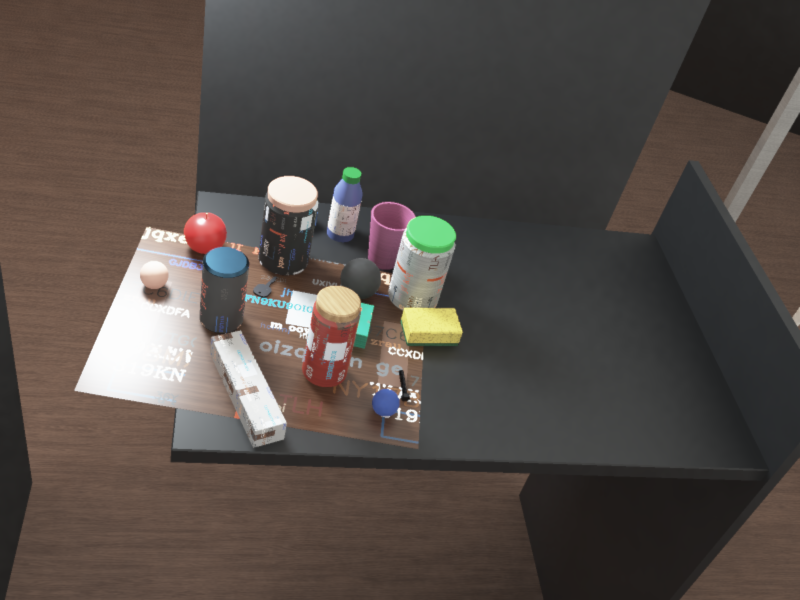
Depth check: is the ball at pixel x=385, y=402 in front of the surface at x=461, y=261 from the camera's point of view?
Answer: yep
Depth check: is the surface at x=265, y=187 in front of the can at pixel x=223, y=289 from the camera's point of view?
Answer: nope
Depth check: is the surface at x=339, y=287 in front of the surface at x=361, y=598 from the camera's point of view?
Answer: yep
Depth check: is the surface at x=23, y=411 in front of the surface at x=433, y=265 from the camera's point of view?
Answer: nope
